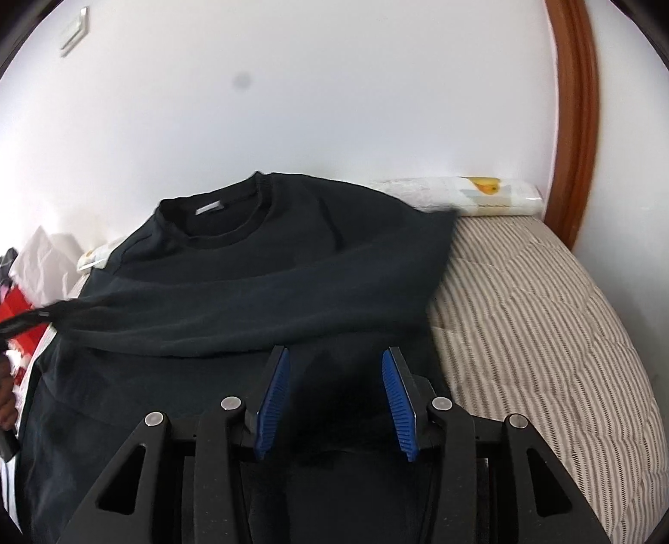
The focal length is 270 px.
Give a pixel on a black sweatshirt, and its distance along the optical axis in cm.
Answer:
[228, 268], 28.6 cm

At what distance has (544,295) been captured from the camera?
211 millimetres

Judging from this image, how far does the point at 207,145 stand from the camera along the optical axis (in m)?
0.327

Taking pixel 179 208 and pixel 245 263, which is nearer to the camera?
pixel 245 263

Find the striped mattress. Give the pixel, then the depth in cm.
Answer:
(546, 320), 18.8 cm

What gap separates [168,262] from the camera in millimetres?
322

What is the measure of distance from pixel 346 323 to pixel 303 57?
0.324 m

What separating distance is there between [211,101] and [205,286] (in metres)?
0.259

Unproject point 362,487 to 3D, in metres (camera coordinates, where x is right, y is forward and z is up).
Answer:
(0.017, 0.113, -0.120)

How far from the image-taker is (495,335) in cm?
19.1

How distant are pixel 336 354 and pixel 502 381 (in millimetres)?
128

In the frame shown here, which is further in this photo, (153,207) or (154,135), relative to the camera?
(153,207)

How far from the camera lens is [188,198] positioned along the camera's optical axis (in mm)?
348

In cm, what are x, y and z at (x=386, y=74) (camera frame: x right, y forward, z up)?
(6.8, 27.2, 25.7)

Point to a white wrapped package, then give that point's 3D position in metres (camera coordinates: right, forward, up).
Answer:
(468, 195), at (0.187, 0.328, 0.108)

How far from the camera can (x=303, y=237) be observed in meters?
0.292

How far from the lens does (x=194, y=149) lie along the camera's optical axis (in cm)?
32.9

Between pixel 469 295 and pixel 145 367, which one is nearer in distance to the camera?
pixel 145 367

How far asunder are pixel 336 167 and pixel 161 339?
0.303 metres

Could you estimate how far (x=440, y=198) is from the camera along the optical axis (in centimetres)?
33.2
